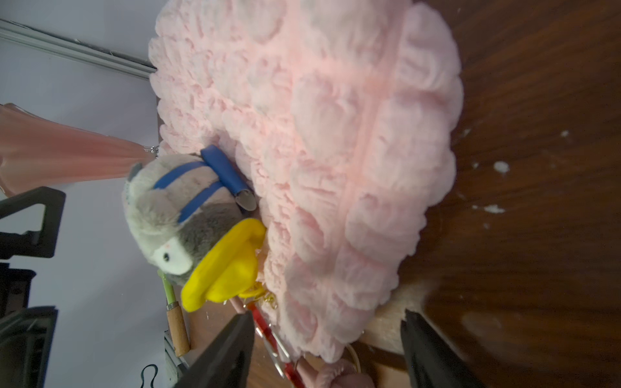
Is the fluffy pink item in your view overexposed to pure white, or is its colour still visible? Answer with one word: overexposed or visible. Visible
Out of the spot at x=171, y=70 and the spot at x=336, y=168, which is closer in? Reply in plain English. The spot at x=336, y=168 is nearer the lens.
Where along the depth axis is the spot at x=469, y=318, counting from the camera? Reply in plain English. About 8.3 centimeters from the camera.
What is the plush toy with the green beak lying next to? The plush toy's beak is yellow, not green, and the toy is lying next to the puffy pink item.
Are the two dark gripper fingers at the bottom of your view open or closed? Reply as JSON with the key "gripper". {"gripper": "open"}
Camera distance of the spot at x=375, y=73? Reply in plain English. 6.1 centimeters or so.
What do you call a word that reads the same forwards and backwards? A palindrome
